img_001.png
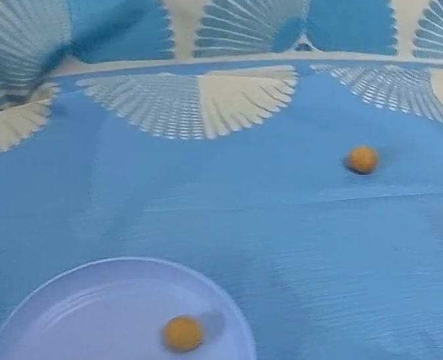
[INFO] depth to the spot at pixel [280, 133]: 0.528 meters.
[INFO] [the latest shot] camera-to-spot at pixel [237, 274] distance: 0.394 meters.
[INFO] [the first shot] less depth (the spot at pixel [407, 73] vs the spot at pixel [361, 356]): The spot at pixel [361, 356].
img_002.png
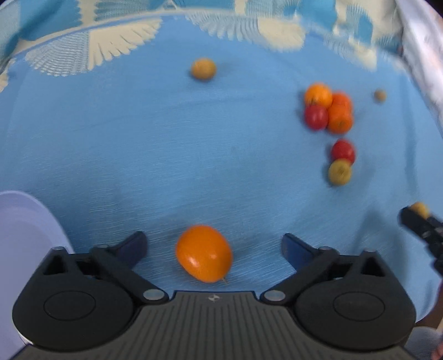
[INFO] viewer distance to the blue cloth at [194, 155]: 0.176 meters.
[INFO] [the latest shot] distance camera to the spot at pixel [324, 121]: 0.202 meters.
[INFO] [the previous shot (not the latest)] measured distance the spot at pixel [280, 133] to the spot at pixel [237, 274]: 0.191 meters.
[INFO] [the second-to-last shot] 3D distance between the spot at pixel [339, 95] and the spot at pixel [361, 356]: 0.332 meters.
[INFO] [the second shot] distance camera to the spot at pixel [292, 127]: 0.206 meters.
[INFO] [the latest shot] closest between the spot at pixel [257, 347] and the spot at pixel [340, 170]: The spot at pixel [257, 347].
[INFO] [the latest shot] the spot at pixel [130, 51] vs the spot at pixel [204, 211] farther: The spot at pixel [130, 51].
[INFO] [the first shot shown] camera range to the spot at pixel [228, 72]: 0.602 meters.
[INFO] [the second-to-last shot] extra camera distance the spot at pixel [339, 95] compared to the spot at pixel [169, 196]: 0.105 meters.
